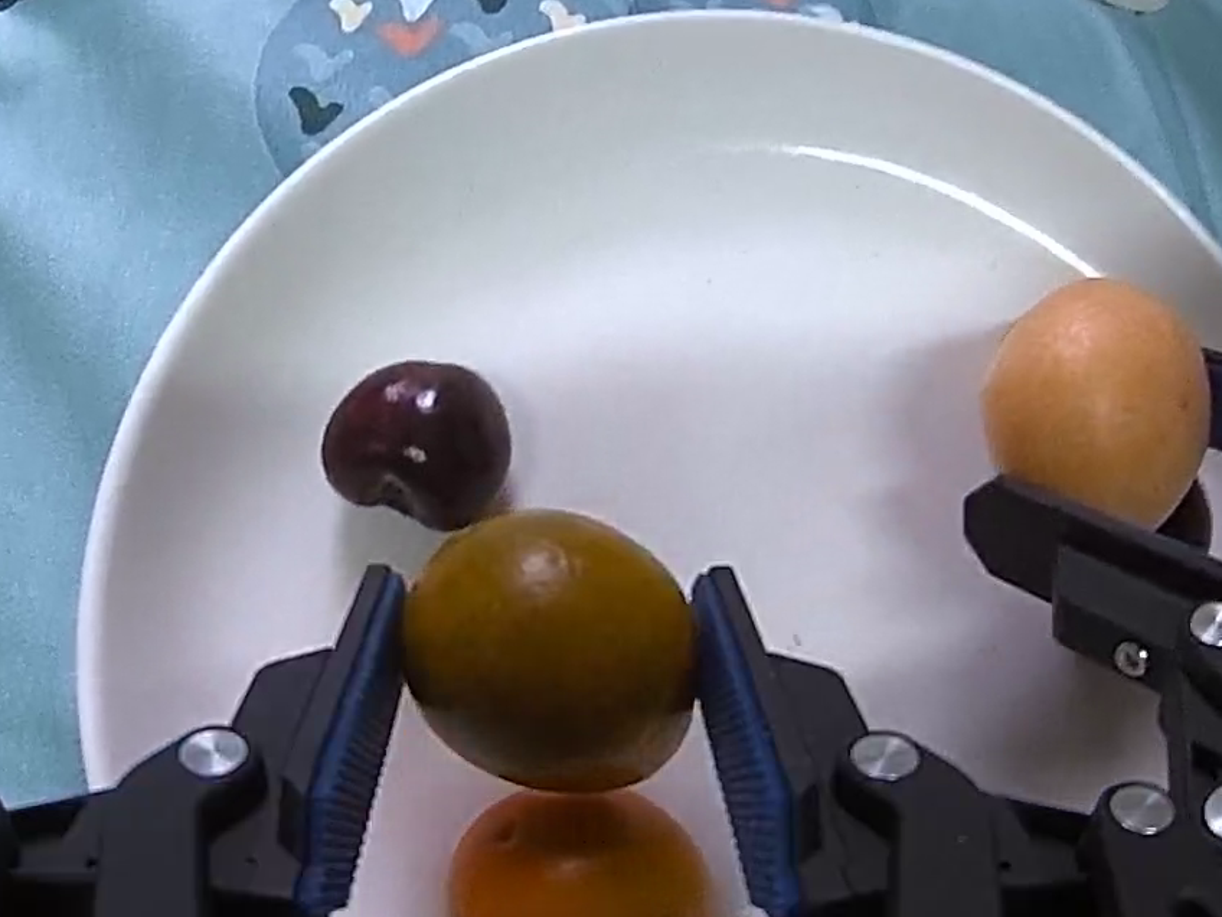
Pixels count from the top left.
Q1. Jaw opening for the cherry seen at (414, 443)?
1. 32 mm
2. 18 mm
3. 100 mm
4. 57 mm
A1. 1

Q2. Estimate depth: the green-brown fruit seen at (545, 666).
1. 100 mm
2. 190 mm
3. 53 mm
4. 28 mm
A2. 1

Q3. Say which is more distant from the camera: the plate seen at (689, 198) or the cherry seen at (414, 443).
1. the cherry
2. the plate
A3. 2

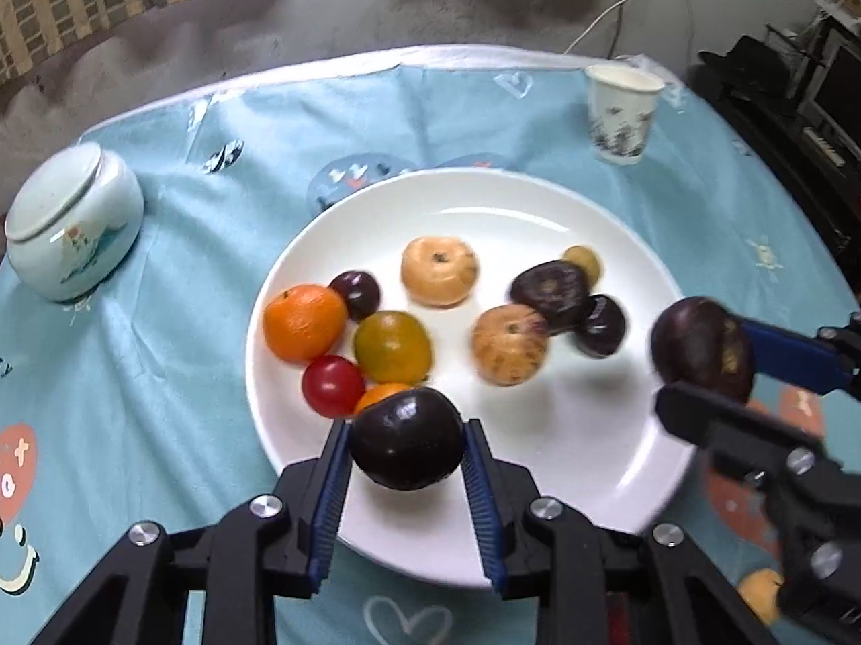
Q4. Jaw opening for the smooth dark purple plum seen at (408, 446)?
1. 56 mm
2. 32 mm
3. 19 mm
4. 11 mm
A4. 2

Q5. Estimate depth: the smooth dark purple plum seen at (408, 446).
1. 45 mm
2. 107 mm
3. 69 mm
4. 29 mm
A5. 2

